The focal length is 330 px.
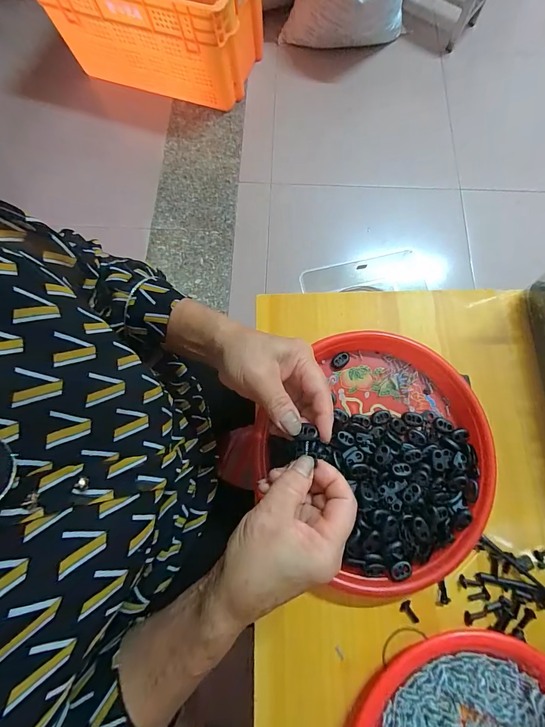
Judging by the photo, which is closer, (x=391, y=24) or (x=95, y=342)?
(x=95, y=342)

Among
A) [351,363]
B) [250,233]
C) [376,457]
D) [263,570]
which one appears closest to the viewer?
[263,570]

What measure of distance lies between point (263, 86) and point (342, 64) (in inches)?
12.34

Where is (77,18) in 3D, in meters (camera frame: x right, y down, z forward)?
(-0.547, -0.983, 0.855)

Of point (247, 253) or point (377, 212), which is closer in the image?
point (377, 212)

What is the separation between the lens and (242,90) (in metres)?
0.975

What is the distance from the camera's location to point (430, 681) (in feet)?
1.075

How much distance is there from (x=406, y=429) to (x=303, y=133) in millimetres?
1307

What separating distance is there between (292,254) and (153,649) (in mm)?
1121

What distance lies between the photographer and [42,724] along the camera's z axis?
22.2 cm

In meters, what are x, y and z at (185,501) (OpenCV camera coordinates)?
(-0.085, 0.134, 0.381)

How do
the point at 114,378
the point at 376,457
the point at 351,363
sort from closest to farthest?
the point at 114,378 → the point at 376,457 → the point at 351,363

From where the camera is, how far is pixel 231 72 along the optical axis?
0.906 metres

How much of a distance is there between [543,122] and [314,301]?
1.824 m

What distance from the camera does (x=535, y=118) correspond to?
1261 mm

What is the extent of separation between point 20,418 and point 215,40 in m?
1.085

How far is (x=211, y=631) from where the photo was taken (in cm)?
24.6

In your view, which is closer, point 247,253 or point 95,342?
point 95,342

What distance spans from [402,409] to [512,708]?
0.261 metres

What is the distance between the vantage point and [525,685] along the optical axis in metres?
0.321

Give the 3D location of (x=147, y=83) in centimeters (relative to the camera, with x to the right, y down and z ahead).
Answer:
(-41.0, -93.8, 101.6)

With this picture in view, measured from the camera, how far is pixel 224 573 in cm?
23.9

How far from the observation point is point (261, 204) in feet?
3.407
